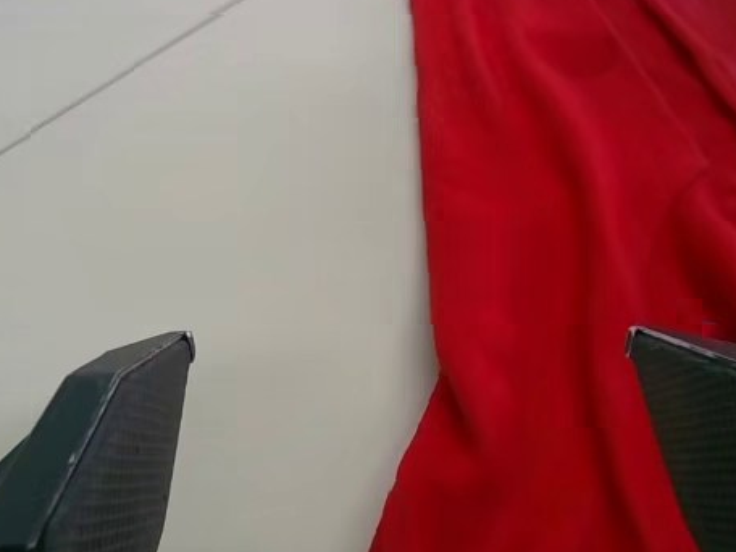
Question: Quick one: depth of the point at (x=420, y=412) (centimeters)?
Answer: 15.8

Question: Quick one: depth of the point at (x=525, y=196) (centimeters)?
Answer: 22.4

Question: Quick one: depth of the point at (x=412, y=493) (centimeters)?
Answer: 13.8

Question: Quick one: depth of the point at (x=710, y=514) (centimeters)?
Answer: 7.8

